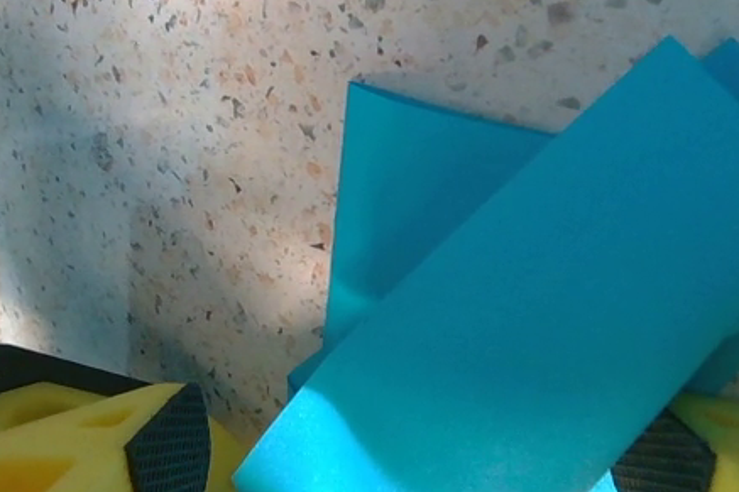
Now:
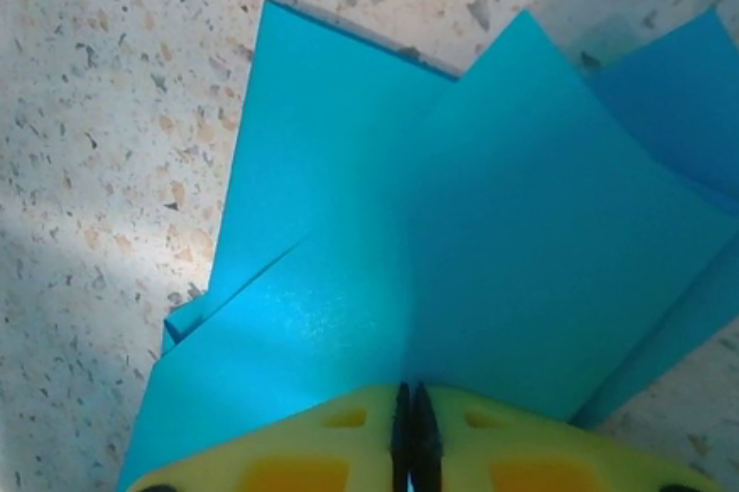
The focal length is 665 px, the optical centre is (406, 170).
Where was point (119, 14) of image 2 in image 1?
[267, 69]
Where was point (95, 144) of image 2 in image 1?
[239, 189]
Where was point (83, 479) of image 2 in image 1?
out of view
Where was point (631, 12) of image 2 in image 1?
out of view
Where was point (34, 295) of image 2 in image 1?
[172, 328]
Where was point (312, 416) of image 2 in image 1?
moved
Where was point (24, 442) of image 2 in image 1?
hidden
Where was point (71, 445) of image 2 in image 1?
hidden
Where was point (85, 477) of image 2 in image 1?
out of view
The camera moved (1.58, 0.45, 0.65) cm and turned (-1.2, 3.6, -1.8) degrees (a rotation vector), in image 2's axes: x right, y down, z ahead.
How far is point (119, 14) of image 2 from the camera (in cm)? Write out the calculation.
Same point in image 1: (267, 69)
Lens distortion: small
Without the rotation = (267, 69) rotated by (1.2, -3.6, 1.8) degrees = (226, 48)
Parallax in x = 226 - 119 = 107 px
Pixels from centre = 226 - 406 = -180 px
Depth = (focal length * move right - pixels from centre * move ahead) / parallax = (665 * 1.58 - (-180) * 0.65) / 107 = (1050.7 - (-117)) / 107 = 1167.7 / 107 = 10.9 cm
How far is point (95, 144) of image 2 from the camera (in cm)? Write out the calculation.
Same point in image 1: (239, 189)
Lens distortion: small
Without the rotation = (239, 189) rotated by (1.2, -3.6, 1.8) degrees = (194, 169)
Parallax in x = 194 - 95 = 99 px
Pixels from centre = 194 - 406 = -212 px
Depth = (focal length * move right - pixels from centre * move ahead) / parallax = (665 * 1.58 - (-212) * 0.65) / 99 = (1050.7 - (-137.8)) / 99 = 1188.5 / 99 = 12.0 cm
